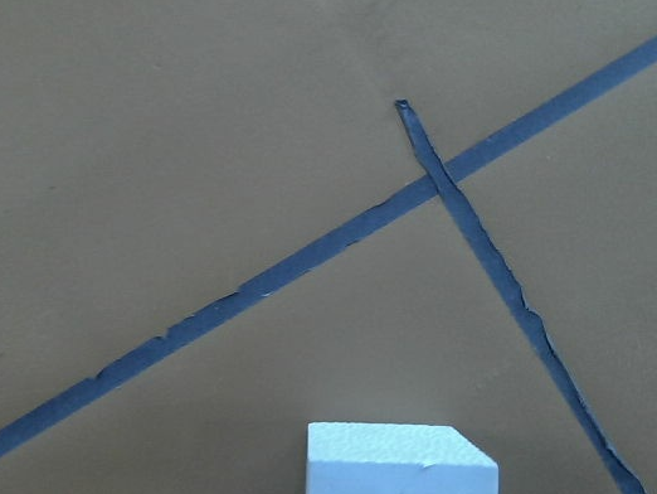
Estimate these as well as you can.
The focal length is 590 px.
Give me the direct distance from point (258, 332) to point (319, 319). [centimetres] They're about 2.5 cm apart.
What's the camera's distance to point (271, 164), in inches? Around 9.7 in.
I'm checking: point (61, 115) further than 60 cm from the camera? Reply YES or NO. NO.
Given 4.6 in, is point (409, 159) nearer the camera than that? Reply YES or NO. NO.
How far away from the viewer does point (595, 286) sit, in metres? It's 0.246 m away.
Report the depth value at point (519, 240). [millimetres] It's about 247 mm away.
